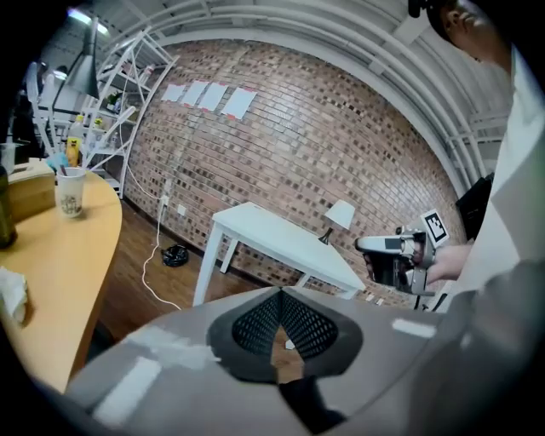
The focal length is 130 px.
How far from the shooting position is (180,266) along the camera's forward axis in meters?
0.995

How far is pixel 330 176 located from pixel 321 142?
0.297 meters

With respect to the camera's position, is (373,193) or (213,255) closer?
(213,255)

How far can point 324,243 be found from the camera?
0.984 m

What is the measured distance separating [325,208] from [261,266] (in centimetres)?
80.8

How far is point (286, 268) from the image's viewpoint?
123.1 centimetres

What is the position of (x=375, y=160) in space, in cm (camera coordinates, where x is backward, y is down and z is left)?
(-92.3, -57.6, -90.1)

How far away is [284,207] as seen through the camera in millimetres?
1077

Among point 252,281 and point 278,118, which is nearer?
point 278,118

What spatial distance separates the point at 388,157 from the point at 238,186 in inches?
56.17

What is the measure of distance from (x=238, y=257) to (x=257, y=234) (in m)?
0.792

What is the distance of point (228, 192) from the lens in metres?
1.070

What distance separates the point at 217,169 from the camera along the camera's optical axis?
1024mm

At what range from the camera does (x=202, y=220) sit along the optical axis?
3.761 ft

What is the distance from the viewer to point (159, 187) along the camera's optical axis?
1083 mm

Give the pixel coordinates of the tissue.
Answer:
(12, 294)

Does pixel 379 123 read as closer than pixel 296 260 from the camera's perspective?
No

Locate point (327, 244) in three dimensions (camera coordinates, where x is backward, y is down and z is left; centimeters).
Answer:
(-98.9, 16.6, -42.0)
